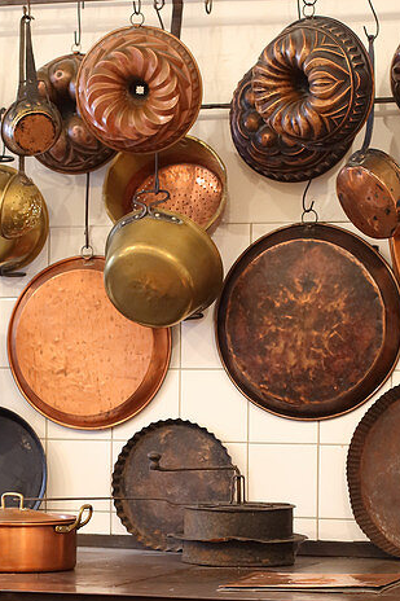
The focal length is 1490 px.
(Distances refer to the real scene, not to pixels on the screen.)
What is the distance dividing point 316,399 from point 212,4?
917 mm

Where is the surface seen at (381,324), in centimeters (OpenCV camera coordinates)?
(39, 5, 319)

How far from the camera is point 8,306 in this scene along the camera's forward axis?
346cm

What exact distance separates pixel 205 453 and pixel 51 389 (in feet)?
1.29

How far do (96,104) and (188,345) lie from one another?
587mm

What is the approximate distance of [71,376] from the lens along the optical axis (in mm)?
3377

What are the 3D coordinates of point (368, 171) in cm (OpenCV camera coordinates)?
(34, -26, 302)

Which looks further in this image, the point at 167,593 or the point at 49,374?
the point at 49,374

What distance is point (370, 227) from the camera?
3069mm

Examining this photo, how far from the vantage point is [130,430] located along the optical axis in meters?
3.34

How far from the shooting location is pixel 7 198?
3.23m

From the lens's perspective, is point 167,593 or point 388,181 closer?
point 167,593

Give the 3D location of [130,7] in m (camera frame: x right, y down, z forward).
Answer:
(-0.16, -0.66, 3.43)

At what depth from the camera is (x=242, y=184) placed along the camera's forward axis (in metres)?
3.32

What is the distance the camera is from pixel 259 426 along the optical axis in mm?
3274

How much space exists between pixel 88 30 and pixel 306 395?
983 mm

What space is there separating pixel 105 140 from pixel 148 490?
2.55 feet

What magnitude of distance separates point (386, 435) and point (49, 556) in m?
0.82

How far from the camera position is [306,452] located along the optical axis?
324 centimetres

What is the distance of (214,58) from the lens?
3.38 m

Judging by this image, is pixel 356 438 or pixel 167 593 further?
pixel 356 438
